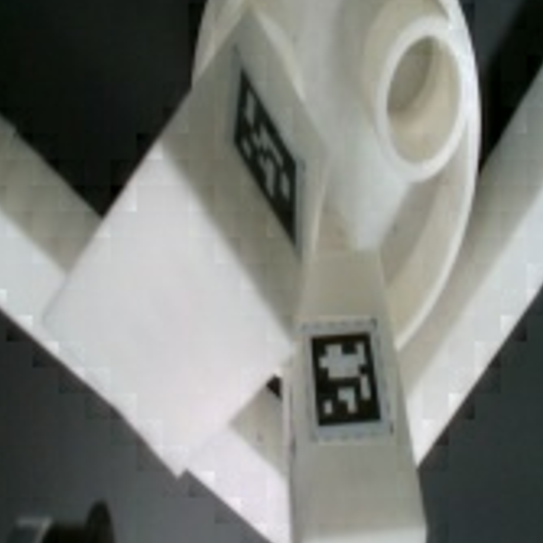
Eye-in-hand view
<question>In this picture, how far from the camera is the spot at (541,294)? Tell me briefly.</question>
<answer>0.239 meters from the camera.</answer>
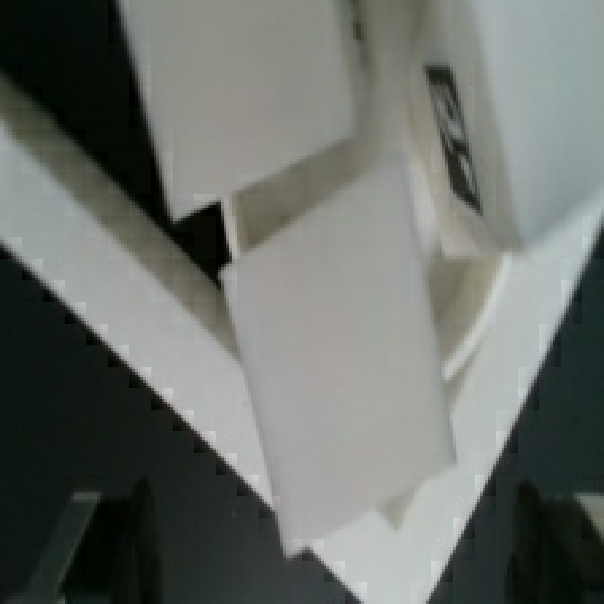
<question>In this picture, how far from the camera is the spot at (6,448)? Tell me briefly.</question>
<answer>0.180 meters from the camera.</answer>
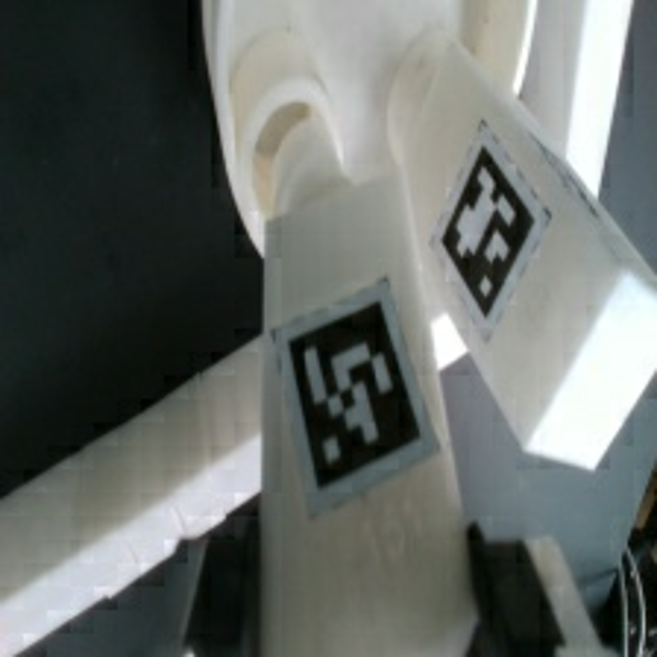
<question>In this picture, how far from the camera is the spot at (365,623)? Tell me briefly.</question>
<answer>0.073 meters from the camera.</answer>
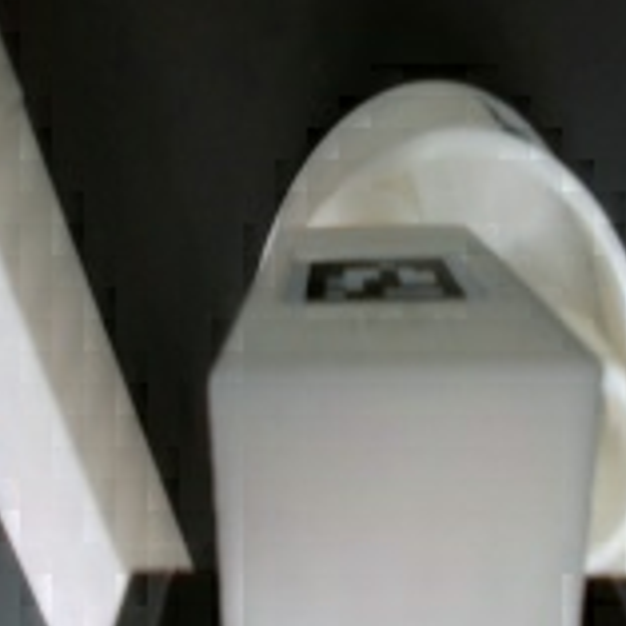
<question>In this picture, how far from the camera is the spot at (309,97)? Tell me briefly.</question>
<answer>0.159 meters from the camera.</answer>
